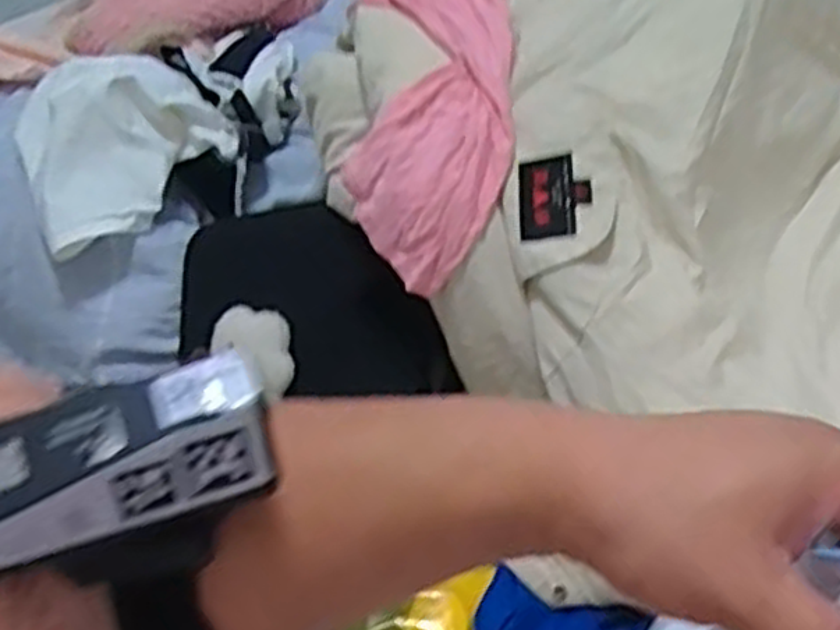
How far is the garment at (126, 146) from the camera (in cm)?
90.0
